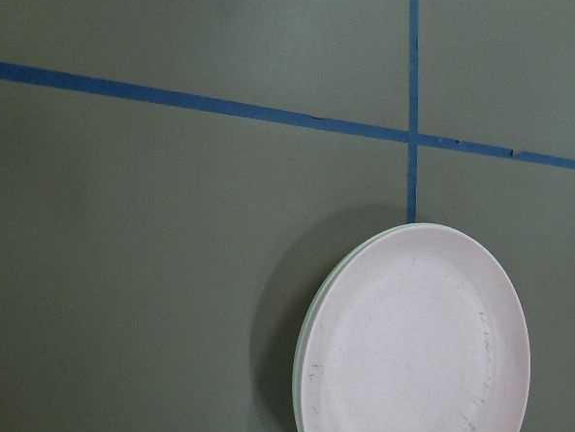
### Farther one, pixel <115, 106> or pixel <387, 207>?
Pixel <387, 207>.

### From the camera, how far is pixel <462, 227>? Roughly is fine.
41 cm.

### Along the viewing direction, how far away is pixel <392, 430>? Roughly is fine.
35 cm.

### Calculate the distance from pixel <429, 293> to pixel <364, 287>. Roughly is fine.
7 cm.

